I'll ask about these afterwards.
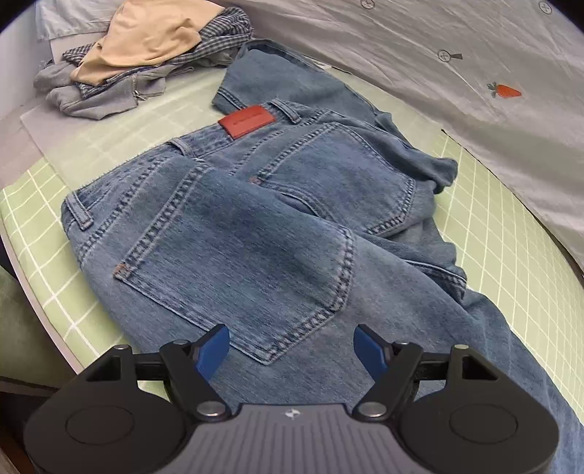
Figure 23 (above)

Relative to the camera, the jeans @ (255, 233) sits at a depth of seventeen centimetres.
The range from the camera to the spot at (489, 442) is four centimetres.
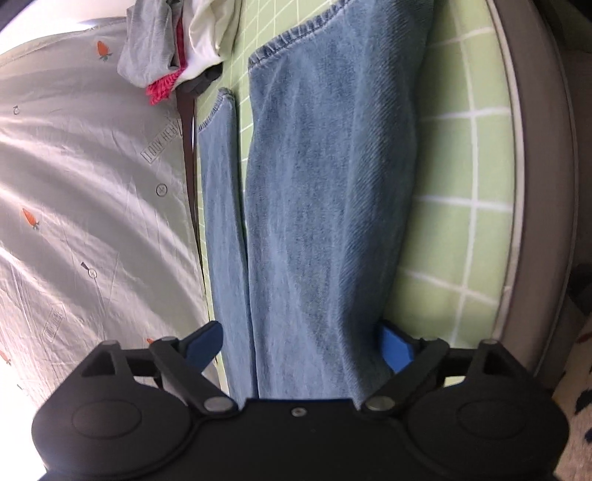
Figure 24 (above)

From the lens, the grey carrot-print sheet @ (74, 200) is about forty-five centimetres away.
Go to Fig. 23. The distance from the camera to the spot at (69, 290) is seventeen centimetres.
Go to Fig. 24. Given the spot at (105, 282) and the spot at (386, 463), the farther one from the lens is the spot at (105, 282).
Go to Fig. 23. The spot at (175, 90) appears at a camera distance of thirty-two centimetres.
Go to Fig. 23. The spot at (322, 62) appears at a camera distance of forty-seven centimetres.
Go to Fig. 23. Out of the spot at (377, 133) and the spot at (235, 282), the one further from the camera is the spot at (377, 133).
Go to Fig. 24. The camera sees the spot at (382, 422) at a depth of five centimetres.
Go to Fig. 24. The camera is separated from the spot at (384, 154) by ten centimetres.
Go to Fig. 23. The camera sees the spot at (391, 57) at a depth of forty-one centimetres.
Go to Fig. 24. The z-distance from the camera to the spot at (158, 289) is sixty-one centimetres.
